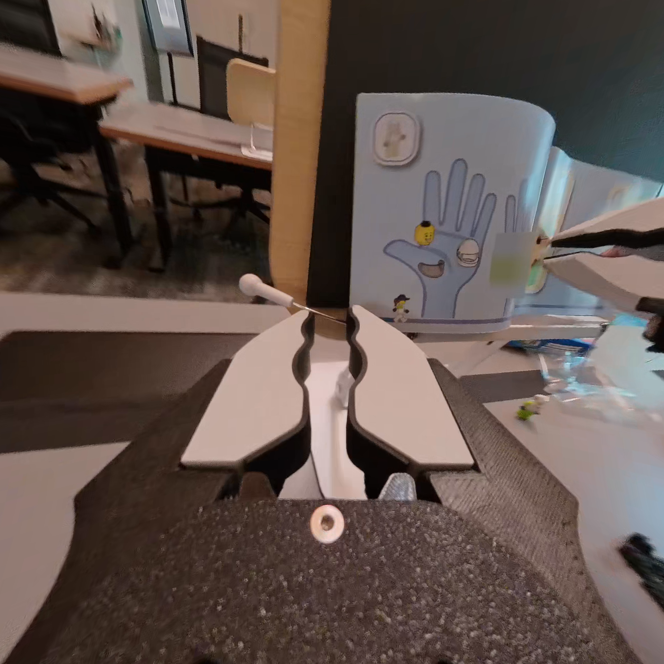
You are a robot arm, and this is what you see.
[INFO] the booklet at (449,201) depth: 129mm.
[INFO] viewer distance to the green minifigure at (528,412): 369mm.
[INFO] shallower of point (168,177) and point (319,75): Point (319,75).
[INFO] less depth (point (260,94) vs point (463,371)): Point (463,371).
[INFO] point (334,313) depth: 157mm.
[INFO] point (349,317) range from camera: 121mm.
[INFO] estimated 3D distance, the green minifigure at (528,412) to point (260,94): 1465mm.
